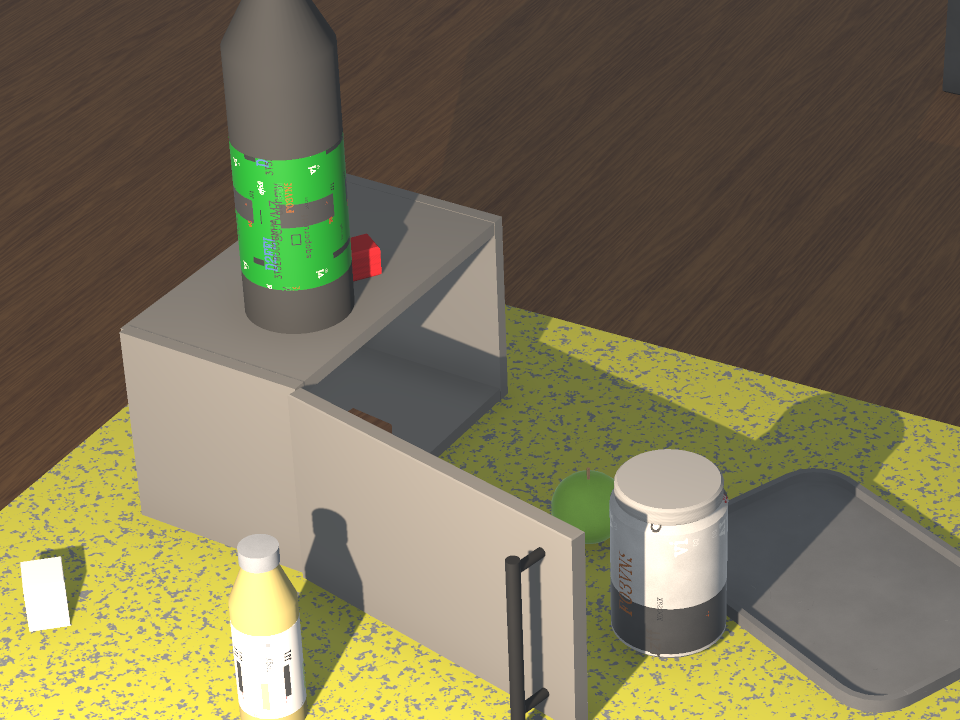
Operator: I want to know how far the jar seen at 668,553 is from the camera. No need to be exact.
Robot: Around 7 feet.
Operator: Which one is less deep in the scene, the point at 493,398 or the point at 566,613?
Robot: The point at 566,613.
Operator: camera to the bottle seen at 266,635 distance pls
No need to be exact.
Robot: Around 7 feet.
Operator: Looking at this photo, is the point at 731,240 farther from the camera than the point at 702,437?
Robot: Yes.
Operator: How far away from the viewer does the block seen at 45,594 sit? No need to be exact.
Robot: Around 7 feet.
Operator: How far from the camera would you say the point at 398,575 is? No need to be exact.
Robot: Around 7 feet.
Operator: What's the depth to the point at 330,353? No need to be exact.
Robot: Around 7 feet.
